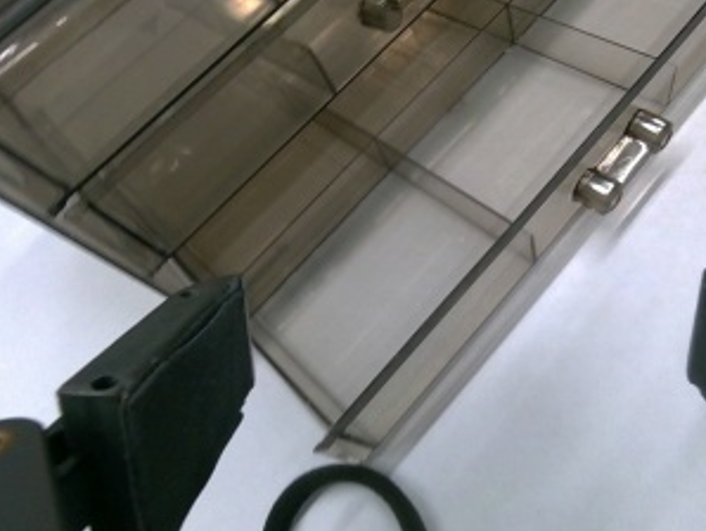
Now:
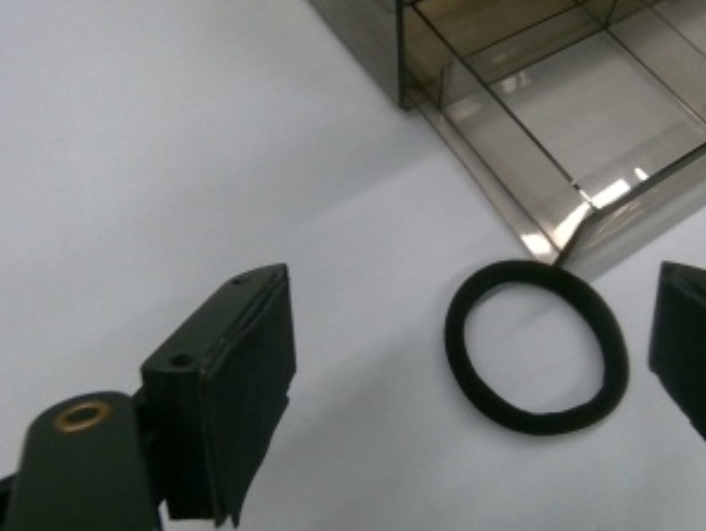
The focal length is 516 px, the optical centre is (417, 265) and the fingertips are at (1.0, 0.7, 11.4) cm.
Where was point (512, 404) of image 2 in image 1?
out of view
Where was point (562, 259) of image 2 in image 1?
[370, 455]
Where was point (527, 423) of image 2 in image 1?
out of view
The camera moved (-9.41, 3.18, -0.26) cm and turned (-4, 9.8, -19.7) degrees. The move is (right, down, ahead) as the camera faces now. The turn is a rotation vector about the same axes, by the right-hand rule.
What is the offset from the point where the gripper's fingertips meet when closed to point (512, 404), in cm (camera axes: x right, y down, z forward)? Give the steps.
Match in image 1: out of view, so can't triangulate
Depth by eye ≈ 13.0 cm
Right of the camera = (x - centre x) × depth / focal length = (512 - 417) × 13.0 / 516 = 2.4 cm
Down from the camera = (y - centre y) × depth / focal length = (404 - 265) × 13.0 / 516 = 3.5 cm
Offset = (right, down, depth) - fingertips = (2.4, 3.5, 13.0) - (1.0, 0.7, 11.4) = (1.4, 2.8, 1.6) cm
Between the fingers? no
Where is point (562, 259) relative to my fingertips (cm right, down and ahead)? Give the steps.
Match in image 1: (370, 455)
Lens distortion: small
With the camera's turn undone = (370, 455) rotated by (4, -9.8, 19.7) degrees = (225, 380)
Parallax in x = 225 - 562 = -337 px
Pixels from centre = 225 - 417 = -192 px
Depth = (focal length × move right - pixels from centre × move ahead) / parallax = (516 × (-9.41) - (-192) × (-0.26)) / (-337) = (-4855.56 - 49.92) / (-337) = -4905.48 / (-337) = 14.6 cm
Right of the camera = (x - centre x) × depth / focal length = (562 - 417) × 14.6 / 516 = 4.1 cm
Down from the camera = (y - centre y) × depth / focal length = (259 - 265) × 14.6 / 516 = -0.2 cm
Offset = (right, down, depth) - fingertips = (4.1, -0.2, 14.6) - (1.0, 0.7, 11.4) = (3.1, -0.9, 3.2) cm
Between the fingers? no
